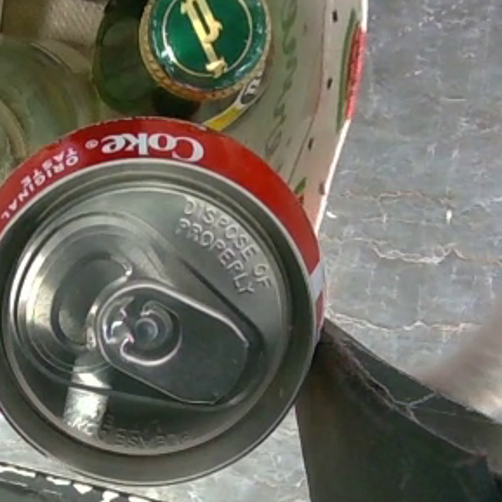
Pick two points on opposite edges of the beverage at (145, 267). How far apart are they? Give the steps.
Real span ≈ 6.4 cm
Edges: (145, 118), (145, 483)
Span in pixels = 483 - 118 = 365 px
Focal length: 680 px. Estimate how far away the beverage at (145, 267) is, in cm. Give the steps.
Depth = focal length * real span / span in pixels = 680 * 6.4 / 365 = 11.9 cm
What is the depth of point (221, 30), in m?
0.139
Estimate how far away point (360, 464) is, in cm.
9.8
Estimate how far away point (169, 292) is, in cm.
11.6
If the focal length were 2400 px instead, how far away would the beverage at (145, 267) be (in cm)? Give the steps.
Depth = focal length * real span / span in pixels = 2400 * 6.4 / 365 = 42.1 cm
